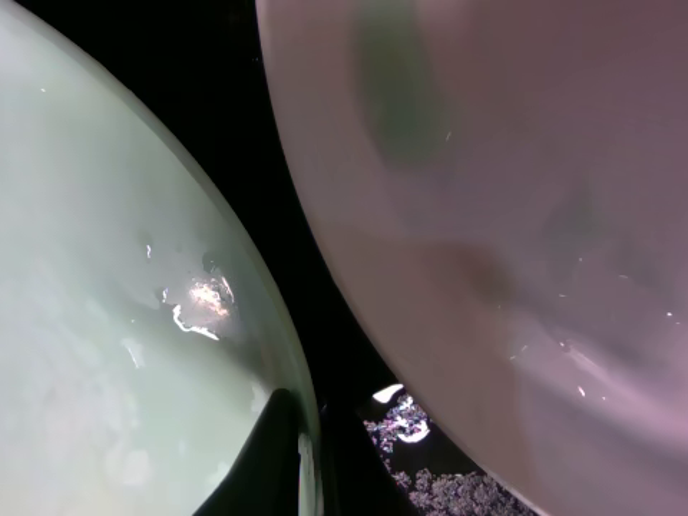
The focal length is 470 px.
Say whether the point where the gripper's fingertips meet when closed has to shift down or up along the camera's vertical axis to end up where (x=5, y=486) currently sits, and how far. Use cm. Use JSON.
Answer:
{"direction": "down", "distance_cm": 2.6}

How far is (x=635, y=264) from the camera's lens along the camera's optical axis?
0.09 meters

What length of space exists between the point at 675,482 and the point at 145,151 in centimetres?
11.7

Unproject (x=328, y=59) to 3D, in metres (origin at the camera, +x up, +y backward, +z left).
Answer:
(0.032, -0.074, 0.003)

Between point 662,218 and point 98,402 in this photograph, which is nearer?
point 662,218

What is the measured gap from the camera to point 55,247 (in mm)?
91

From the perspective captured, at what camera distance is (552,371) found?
3.56 inches

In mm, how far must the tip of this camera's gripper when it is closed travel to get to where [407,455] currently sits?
25

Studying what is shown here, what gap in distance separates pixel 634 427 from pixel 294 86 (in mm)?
87

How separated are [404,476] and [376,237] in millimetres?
57

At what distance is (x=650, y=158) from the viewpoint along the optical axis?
7.9cm

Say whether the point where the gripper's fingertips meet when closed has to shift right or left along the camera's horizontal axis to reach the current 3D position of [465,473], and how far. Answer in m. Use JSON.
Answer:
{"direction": "right", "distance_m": 0.035}

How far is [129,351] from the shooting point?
0.321ft

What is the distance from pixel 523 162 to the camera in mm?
81

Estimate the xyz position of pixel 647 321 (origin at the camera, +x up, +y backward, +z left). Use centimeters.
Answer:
(-1.1, -8.8, -5.4)

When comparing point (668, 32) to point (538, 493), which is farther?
point (538, 493)

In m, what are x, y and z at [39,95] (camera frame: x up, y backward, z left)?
(0.030, -0.080, 0.056)

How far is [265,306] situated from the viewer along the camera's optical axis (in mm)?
90

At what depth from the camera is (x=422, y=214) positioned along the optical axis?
0.08 m

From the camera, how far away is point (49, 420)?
10.6cm

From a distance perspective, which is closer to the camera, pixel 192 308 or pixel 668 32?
pixel 668 32

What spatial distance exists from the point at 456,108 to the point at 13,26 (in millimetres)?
78

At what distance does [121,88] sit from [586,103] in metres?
0.08

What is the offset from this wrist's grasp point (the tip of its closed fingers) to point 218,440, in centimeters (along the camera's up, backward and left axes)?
(-0.7, -0.9, 2.0)

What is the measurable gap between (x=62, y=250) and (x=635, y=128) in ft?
0.35
